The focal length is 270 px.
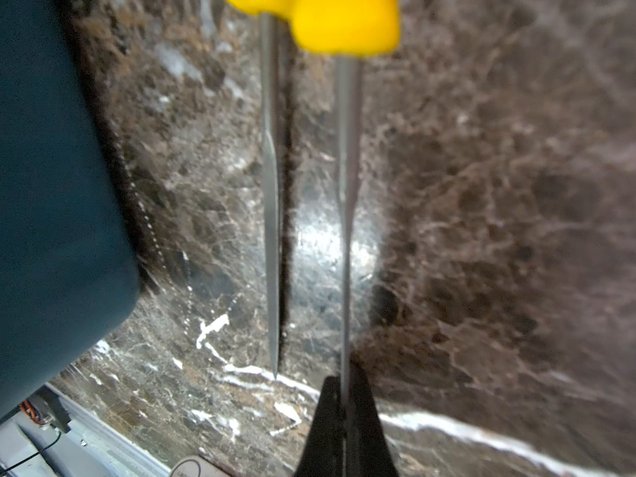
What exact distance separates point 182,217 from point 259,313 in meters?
0.044

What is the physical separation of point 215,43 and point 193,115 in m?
0.020

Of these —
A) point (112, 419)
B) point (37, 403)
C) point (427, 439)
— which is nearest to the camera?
point (427, 439)

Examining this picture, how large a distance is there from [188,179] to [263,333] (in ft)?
0.200

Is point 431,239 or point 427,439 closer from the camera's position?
point 431,239

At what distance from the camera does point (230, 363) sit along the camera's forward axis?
13.1 cm

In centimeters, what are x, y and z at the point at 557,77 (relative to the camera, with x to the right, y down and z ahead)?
(4.1, -2.6, 4.3)

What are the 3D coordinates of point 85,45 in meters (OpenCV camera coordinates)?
(-0.073, -0.057, 0.090)

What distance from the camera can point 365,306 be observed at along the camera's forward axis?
81 mm

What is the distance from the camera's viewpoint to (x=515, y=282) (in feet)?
0.194

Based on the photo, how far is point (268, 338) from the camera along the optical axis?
0.110m

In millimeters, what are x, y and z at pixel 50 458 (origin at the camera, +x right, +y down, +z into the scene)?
(-581, 447, 620)

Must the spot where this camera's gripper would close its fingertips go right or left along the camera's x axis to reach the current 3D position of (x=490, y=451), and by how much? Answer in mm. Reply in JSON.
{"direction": "right", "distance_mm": 44}

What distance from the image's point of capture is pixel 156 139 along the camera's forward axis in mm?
92

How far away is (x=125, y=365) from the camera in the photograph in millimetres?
197

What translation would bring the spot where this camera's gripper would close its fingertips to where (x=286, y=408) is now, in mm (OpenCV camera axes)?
(-26, 23, 32)

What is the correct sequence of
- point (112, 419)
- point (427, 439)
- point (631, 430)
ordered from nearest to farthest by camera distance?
point (631, 430) → point (427, 439) → point (112, 419)

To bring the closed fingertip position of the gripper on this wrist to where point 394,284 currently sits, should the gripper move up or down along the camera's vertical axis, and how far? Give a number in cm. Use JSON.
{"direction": "up", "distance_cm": 3.9}

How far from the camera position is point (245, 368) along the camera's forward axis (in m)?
0.127

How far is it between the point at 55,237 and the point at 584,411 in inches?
6.20

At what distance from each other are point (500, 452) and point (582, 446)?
2.2cm

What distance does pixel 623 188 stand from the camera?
0.045 meters

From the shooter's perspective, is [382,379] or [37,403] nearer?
[382,379]

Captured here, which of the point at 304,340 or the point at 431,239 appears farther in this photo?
the point at 304,340

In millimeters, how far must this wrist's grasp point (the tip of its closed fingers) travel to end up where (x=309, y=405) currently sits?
32

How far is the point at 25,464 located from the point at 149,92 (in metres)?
0.897

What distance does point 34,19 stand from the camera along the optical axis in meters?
0.078
